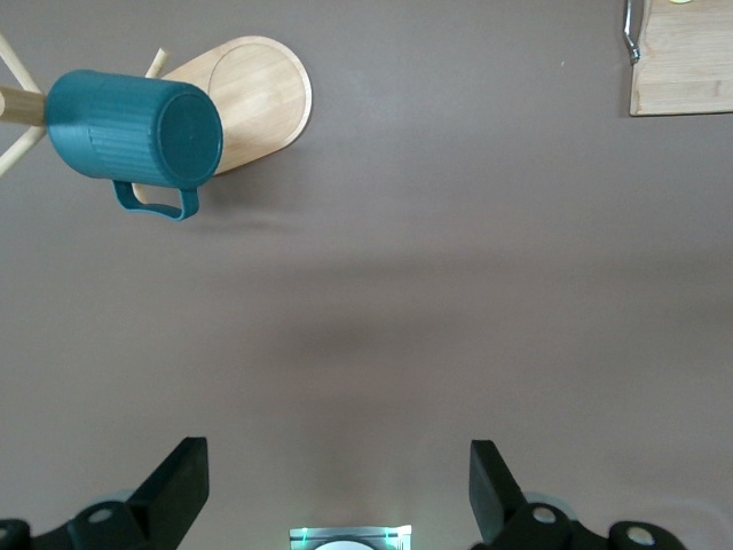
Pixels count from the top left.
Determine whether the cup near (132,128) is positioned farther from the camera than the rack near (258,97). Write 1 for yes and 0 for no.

0

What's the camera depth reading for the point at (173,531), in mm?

It's 125 mm away.

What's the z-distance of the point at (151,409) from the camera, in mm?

Approximately 661 mm.

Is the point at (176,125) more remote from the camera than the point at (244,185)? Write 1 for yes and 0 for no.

0

